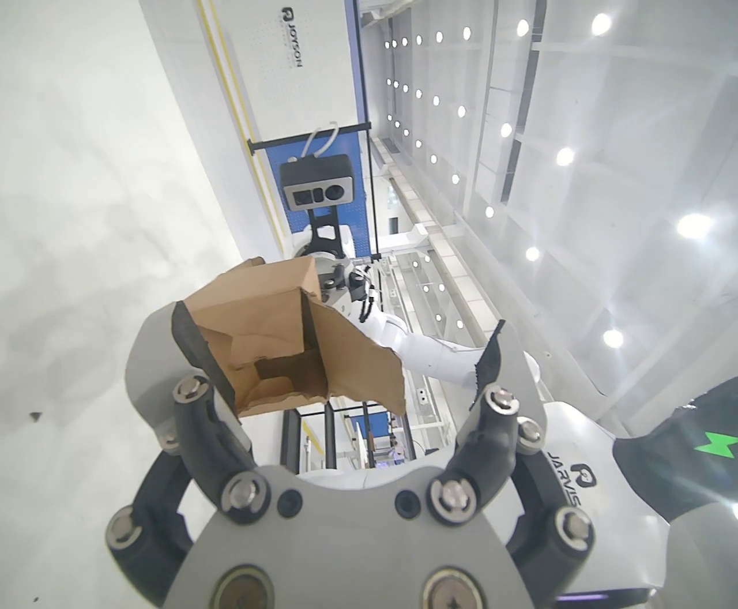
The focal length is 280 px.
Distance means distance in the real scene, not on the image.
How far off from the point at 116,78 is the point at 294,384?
40.4cm

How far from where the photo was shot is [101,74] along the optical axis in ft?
0.86

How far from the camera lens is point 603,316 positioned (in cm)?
376.2

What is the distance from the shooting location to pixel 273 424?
7.379 feet

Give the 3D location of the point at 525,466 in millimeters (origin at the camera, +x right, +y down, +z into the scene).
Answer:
(47, 43, 73)

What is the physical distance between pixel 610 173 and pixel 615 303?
170.0 centimetres

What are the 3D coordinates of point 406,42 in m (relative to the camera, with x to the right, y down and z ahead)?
(1.272, -6.264, 6.123)

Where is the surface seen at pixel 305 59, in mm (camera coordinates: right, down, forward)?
(-399, -2114, 2221)

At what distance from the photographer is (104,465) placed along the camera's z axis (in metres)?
0.22

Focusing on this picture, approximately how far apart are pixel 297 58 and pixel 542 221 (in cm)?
423.3

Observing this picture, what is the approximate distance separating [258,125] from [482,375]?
3.21m

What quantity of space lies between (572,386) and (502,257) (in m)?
2.59

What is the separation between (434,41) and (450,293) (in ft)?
17.72

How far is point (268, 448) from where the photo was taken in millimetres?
2079

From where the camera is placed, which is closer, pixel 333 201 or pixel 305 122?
pixel 333 201

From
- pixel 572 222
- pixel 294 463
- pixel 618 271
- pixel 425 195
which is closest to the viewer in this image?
pixel 294 463

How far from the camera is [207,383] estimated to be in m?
0.08

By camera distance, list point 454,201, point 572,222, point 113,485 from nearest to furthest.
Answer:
point 113,485, point 572,222, point 454,201

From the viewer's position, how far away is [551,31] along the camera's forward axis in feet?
10.96

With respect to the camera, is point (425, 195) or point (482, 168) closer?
point (482, 168)

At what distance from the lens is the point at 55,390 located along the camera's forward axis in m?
0.19

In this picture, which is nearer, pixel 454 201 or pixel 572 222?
pixel 572 222

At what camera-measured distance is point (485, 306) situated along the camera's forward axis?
18.454 feet
